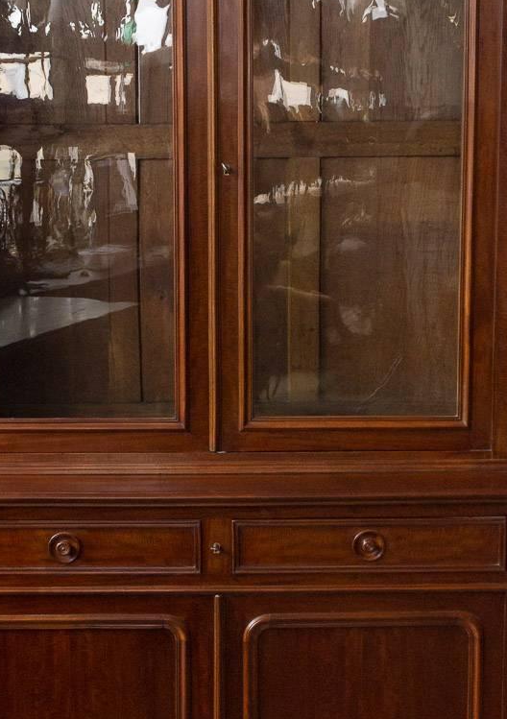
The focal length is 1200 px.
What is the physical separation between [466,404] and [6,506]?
2.76 ft

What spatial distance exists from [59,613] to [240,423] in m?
0.47

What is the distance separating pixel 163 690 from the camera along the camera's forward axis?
219cm

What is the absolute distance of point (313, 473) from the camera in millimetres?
2155

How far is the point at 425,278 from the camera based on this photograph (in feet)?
7.19

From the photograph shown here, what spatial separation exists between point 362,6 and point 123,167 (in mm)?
520

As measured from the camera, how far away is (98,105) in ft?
7.10

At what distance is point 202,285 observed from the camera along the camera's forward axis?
2149 millimetres

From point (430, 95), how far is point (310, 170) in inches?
9.9

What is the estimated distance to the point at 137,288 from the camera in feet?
7.23

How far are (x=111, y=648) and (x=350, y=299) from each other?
2.53 feet

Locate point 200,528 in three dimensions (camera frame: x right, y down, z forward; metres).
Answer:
(-0.10, 0.30, 2.14)

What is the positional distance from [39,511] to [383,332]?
0.70 m

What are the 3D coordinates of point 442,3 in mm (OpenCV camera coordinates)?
(334, -631, 2122)

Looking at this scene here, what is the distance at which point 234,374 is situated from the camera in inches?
85.3

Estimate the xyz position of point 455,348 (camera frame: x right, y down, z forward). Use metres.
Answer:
(0.36, -0.02, 2.17)

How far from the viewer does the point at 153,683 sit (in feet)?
7.18

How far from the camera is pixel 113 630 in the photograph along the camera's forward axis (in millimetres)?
2173
